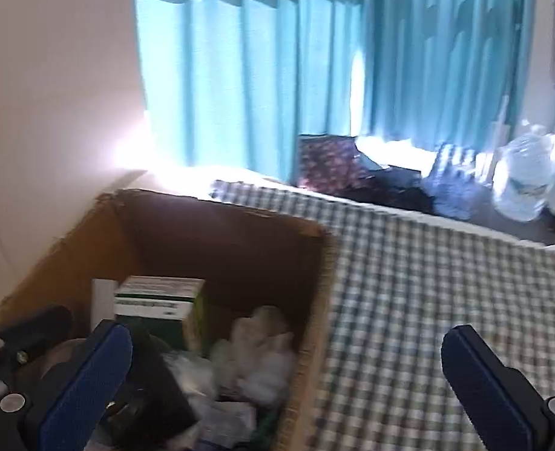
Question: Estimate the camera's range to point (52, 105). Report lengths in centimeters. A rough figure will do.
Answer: 42 cm

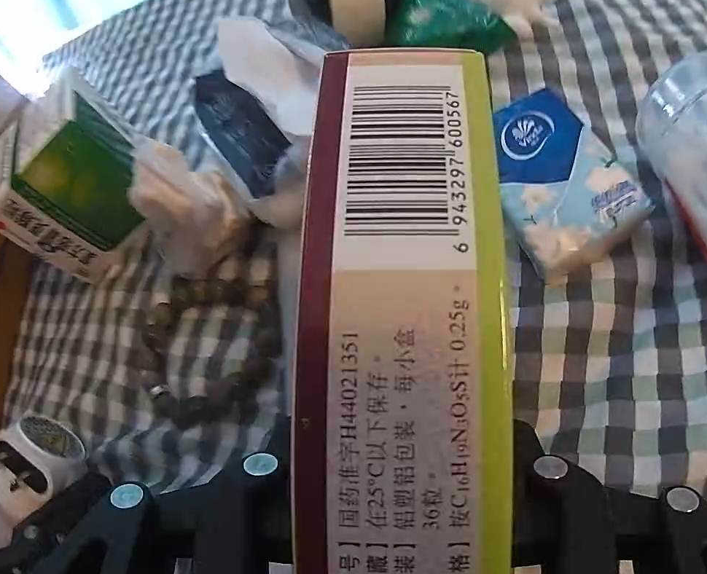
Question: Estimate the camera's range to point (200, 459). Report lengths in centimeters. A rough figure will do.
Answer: 17 cm

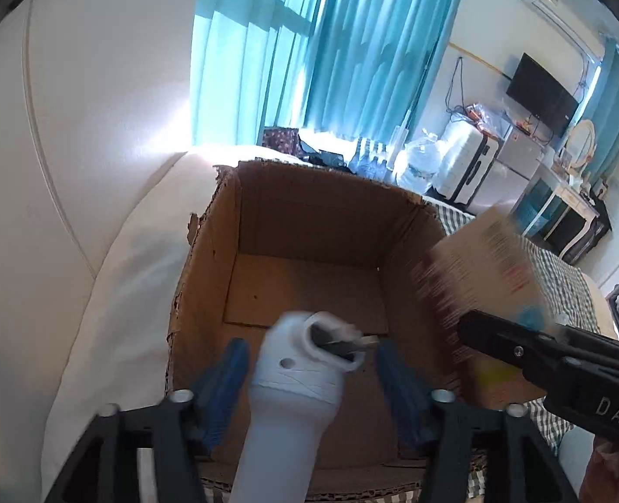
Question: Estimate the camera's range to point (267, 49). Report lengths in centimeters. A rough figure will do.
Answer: 87 cm

